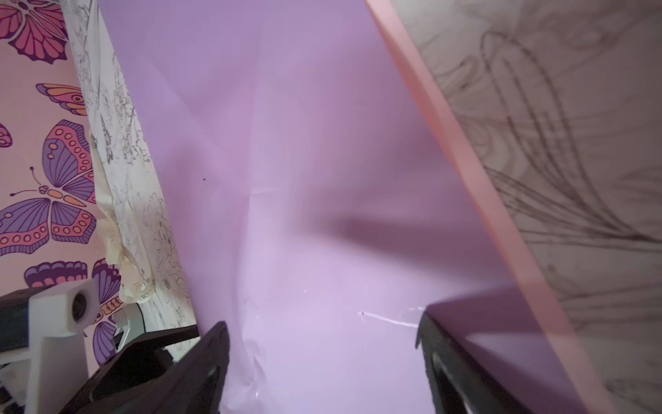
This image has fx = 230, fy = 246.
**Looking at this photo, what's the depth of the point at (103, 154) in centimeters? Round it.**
47

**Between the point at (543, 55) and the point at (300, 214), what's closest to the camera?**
point at (543, 55)

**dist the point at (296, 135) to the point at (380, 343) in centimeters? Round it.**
10

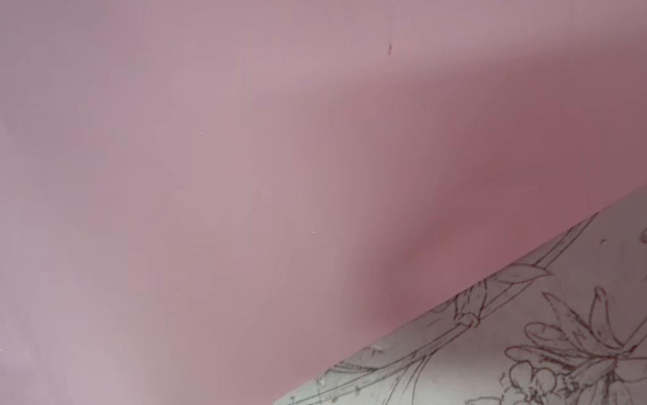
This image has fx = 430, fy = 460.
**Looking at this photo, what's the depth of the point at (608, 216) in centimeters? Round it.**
11

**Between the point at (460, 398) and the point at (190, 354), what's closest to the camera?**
point at (460, 398)

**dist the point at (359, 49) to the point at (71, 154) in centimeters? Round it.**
11

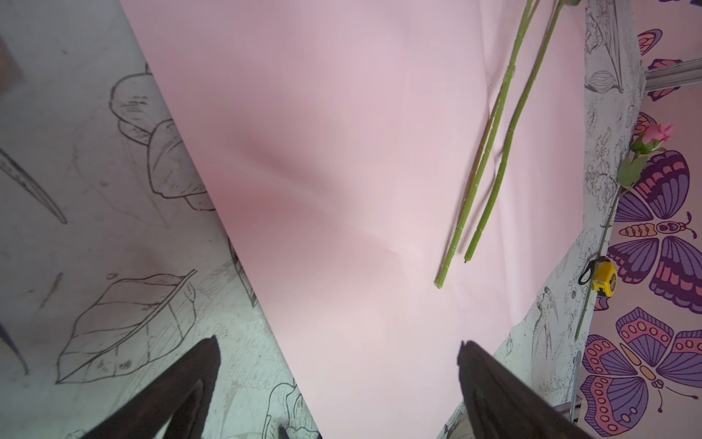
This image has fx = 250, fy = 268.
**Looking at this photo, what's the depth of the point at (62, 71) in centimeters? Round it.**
9

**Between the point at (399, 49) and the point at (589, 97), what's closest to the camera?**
point at (399, 49)

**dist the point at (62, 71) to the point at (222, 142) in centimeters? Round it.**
6

